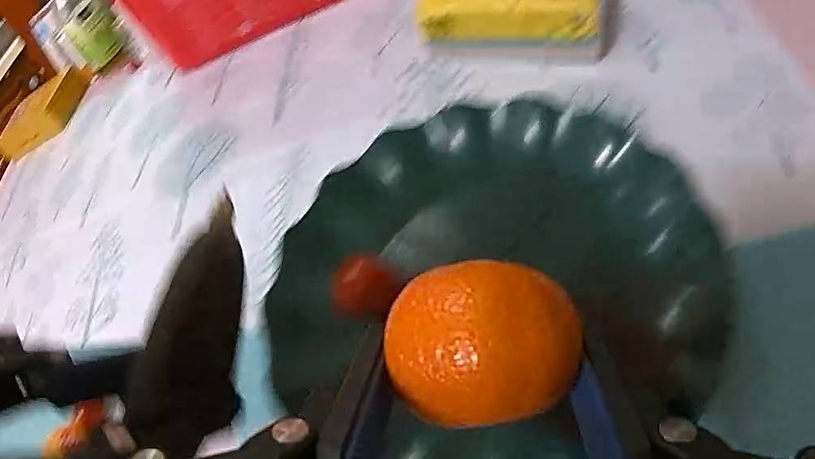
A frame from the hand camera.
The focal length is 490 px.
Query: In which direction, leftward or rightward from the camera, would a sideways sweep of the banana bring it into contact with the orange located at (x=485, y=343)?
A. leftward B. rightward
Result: B. rightward
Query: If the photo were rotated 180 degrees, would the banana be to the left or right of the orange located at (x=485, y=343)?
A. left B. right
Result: B. right
